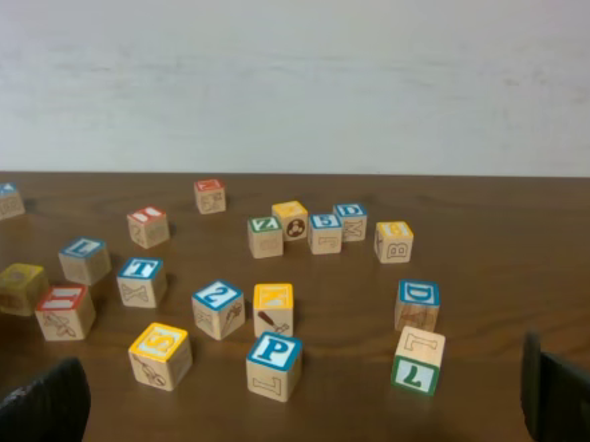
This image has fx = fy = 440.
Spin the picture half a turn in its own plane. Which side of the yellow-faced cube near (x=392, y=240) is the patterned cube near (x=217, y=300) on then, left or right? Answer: Right
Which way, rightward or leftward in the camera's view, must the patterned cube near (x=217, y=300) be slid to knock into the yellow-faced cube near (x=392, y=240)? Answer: Rightward
